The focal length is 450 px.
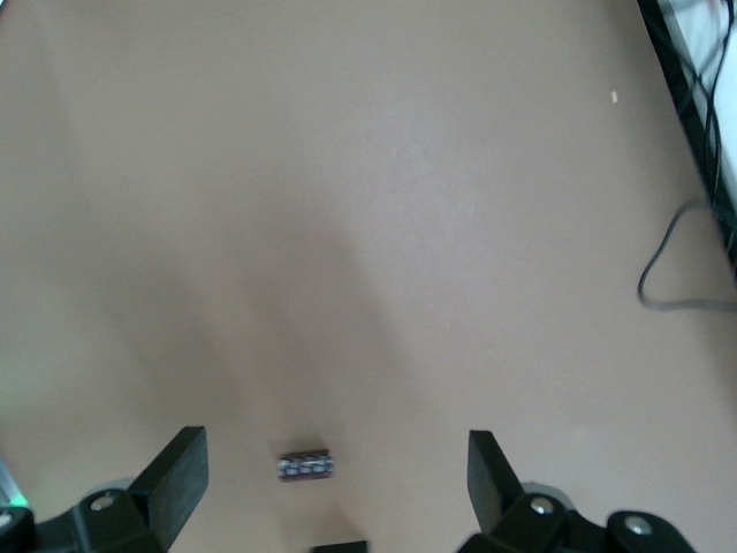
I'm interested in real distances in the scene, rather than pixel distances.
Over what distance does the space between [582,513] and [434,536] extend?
0.188m

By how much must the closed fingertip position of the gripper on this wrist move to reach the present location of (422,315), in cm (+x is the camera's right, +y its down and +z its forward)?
(7.1, -1.6, 36.5)

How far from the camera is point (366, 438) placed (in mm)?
551

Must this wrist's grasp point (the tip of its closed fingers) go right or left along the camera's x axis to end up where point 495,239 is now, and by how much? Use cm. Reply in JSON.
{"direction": "right", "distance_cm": 15.5}

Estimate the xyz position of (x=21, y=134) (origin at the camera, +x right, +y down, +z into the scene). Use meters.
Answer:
(-0.409, -0.168, 0.515)

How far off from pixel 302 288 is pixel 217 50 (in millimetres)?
286

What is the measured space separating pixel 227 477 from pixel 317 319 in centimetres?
23.8

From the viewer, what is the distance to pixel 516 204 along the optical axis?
20.05 inches

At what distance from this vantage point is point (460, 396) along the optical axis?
0.540 meters

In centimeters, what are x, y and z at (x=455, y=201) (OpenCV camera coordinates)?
(9.6, -8.9, 51.1)

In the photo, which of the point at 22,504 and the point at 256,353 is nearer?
the point at 256,353

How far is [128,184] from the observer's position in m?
0.519

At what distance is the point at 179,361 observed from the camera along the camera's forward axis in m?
0.545

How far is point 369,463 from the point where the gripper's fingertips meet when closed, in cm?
42.7

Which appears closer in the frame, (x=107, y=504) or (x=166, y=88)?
(x=107, y=504)

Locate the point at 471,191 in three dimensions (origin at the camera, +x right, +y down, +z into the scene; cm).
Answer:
(11.5, -9.9, 50.9)

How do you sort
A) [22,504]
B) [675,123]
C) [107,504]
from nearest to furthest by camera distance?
[107,504] → [675,123] → [22,504]

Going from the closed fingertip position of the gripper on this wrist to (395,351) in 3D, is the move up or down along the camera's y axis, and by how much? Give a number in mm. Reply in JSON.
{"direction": "down", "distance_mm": 29}

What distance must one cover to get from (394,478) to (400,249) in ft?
0.942

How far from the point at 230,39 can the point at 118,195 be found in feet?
0.728

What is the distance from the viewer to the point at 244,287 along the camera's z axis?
1.741ft

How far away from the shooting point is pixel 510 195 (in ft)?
1.667

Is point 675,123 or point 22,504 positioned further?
point 22,504

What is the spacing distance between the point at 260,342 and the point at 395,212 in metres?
0.224

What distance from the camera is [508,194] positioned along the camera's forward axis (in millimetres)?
508

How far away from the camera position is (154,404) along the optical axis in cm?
55.4

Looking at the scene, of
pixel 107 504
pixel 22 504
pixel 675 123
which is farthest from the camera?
pixel 22 504
